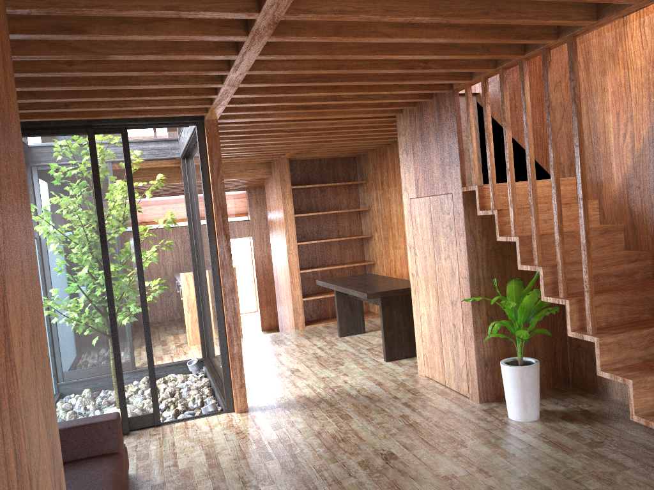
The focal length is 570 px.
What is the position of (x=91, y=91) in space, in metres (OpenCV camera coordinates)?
(-1.44, -0.92, 3.32)

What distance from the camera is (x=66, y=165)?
405cm

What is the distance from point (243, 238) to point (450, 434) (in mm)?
8958

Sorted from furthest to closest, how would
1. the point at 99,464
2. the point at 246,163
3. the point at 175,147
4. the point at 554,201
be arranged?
the point at 246,163
the point at 175,147
the point at 554,201
the point at 99,464

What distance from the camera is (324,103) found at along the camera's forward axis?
4.09 meters

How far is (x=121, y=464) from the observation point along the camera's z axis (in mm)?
2950

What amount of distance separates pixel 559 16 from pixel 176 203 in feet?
25.7

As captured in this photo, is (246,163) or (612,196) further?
(246,163)

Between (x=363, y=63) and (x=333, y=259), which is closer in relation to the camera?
(x=363, y=63)

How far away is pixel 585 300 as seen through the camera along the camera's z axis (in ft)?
10.1

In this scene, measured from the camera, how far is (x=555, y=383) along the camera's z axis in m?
4.38

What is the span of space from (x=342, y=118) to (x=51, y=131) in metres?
2.28

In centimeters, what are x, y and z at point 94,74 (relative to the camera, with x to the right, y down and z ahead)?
(-122, -87, 285)

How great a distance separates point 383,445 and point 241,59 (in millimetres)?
2444

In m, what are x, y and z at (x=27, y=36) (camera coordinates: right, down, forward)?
(-1.22, -0.84, 2.23)

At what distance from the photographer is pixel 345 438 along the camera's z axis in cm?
376

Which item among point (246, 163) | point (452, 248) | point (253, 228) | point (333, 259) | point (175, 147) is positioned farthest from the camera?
point (253, 228)

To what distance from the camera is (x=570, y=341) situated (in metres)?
4.38

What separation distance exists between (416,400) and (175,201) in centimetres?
646

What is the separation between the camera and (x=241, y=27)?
248cm

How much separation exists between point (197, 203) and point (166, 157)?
32.9 inches

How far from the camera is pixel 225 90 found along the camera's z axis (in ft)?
11.2

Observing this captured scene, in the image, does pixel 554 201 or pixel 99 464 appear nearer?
pixel 99 464
